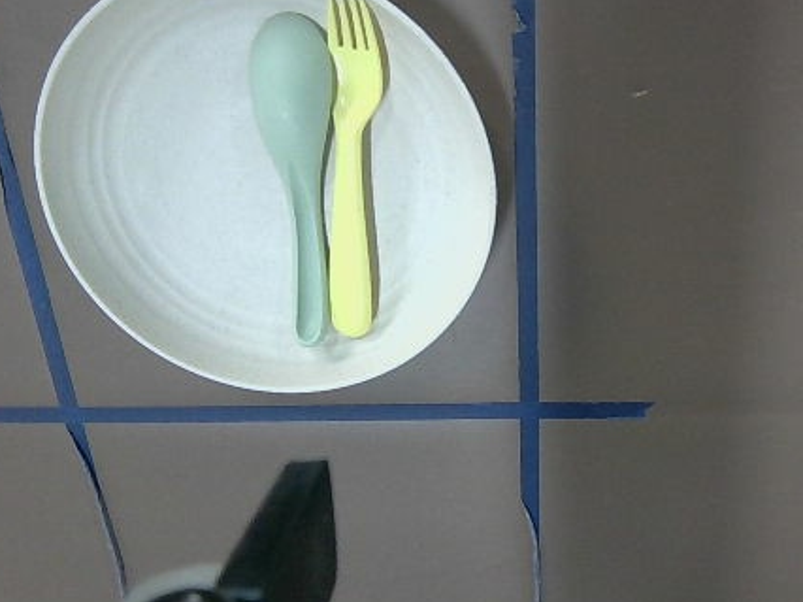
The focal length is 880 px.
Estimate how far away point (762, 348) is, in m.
0.439
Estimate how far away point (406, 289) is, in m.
0.417
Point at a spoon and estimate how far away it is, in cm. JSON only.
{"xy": [298, 151], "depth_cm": 38.2}
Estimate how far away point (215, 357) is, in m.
0.421
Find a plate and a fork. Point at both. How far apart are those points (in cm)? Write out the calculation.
Plate: at (159, 210), depth ≈ 40.6 cm
Fork: at (353, 191), depth ≈ 39.4 cm
Gap across the image ≈ 9.2 cm
Depth gap = 40.6 − 39.4 = 1.2 cm
Distance = √(gap across the image² + depth gap²) = √(9.2² + 1.2²) = 9.3 cm
